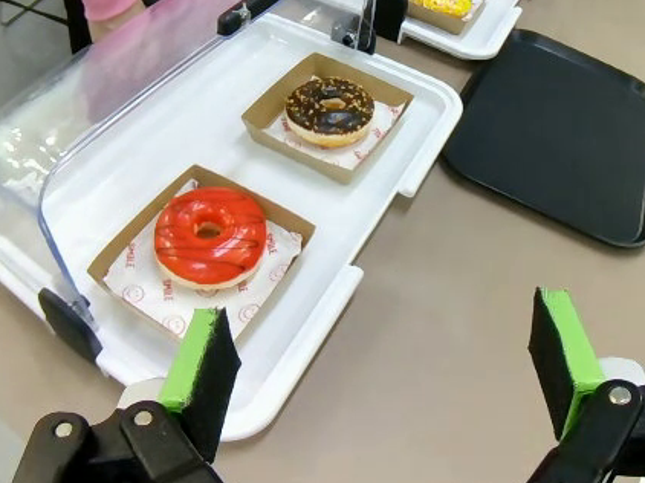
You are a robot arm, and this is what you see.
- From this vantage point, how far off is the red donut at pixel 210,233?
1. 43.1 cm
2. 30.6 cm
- 1
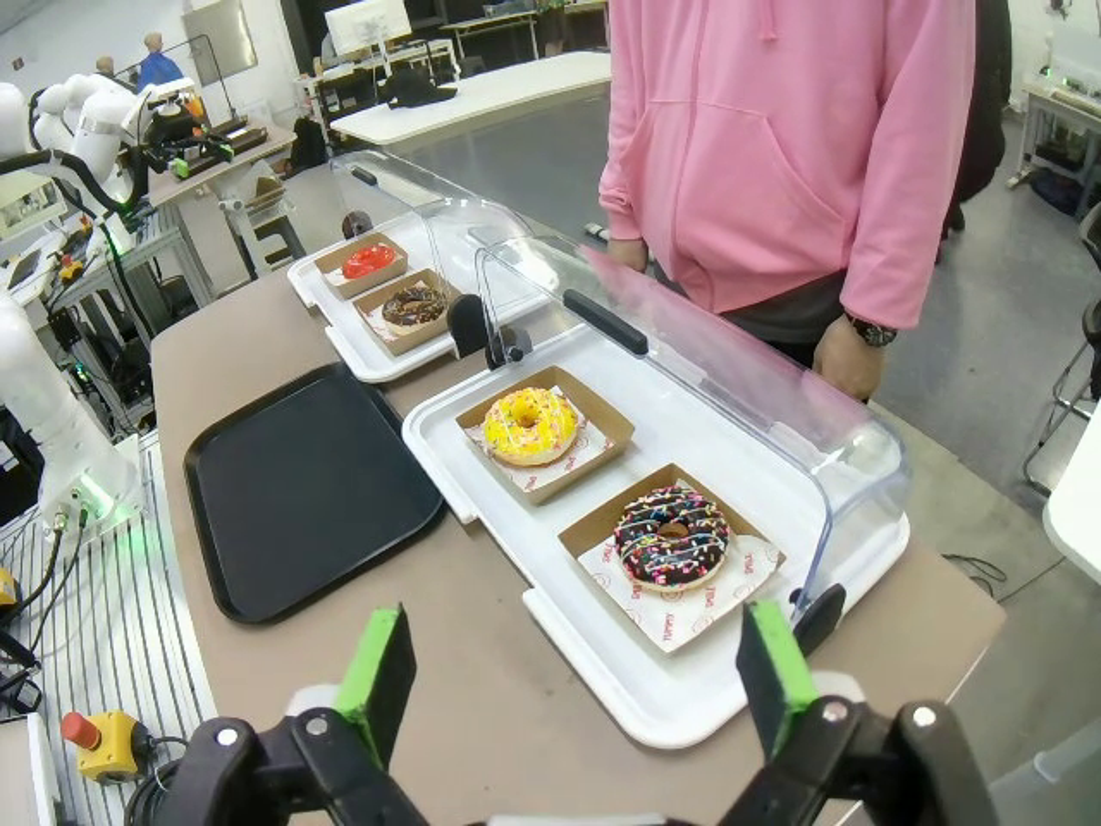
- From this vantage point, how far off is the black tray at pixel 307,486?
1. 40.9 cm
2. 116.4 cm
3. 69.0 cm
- 3
